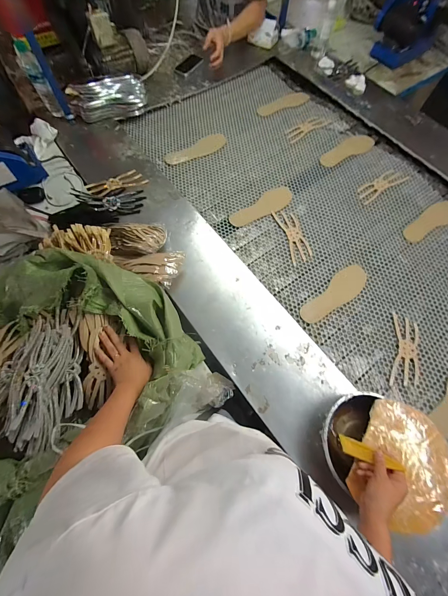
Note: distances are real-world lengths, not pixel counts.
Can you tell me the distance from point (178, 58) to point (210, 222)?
3.180ft

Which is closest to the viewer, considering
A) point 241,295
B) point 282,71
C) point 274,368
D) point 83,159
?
point 274,368

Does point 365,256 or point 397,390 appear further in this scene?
point 365,256

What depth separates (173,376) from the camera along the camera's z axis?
22.26 inches

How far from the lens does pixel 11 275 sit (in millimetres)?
625

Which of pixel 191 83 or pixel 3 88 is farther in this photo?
pixel 3 88

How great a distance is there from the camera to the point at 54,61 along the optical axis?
1191 mm

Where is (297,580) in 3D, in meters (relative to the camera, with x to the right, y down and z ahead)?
(0.049, 0.189, 0.170)

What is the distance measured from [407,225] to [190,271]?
0.776m

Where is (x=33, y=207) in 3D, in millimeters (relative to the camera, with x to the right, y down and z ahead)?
(-622, -296, 835)

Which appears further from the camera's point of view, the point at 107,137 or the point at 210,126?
the point at 210,126

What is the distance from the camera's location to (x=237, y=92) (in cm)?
116.1

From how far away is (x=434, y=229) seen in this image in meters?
0.885

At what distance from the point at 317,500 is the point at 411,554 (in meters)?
0.554

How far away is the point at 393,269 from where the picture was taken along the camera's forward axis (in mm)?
829

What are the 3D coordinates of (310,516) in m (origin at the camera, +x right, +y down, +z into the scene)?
(0.073, 0.185, 0.216)

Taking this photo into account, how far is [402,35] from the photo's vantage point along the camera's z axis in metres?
1.135

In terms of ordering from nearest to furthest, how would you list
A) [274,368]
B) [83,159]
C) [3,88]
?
[274,368] < [83,159] < [3,88]

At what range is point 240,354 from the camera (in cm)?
68.6

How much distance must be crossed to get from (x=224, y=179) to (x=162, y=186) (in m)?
0.238

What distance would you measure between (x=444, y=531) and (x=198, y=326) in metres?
0.707

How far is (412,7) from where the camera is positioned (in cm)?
108.7

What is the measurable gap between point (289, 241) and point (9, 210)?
2.740 ft
